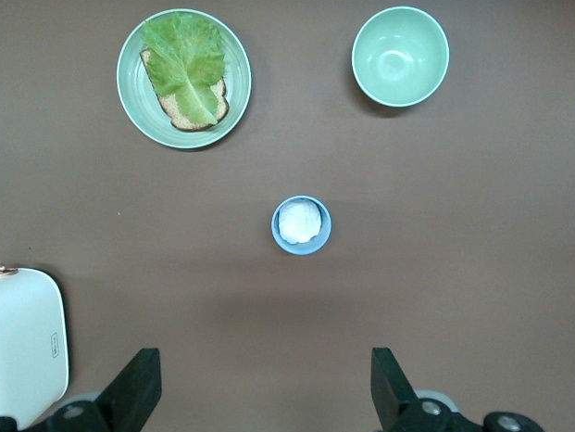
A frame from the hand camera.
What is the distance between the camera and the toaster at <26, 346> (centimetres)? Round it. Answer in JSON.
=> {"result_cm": 50}
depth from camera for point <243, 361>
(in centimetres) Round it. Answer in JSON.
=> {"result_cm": 61}
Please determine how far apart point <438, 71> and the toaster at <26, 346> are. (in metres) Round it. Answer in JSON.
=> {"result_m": 0.70}
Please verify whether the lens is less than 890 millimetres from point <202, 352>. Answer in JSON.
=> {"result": true}
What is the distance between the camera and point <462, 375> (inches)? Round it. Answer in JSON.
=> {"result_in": 24}
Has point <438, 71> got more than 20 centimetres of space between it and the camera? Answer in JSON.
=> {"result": true}
